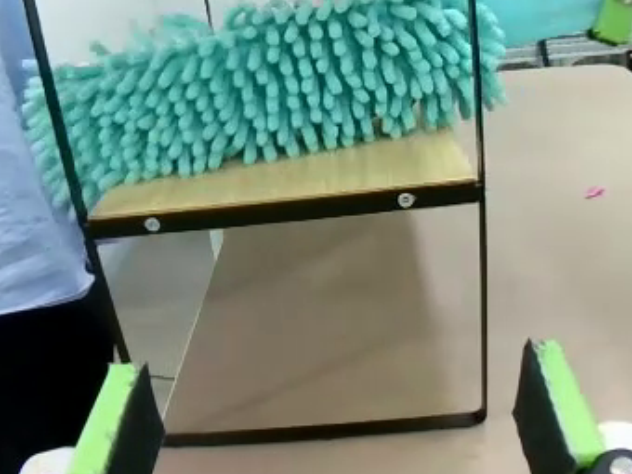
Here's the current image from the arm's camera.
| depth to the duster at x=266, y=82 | 14.6 inches |
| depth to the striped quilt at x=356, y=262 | Not found |
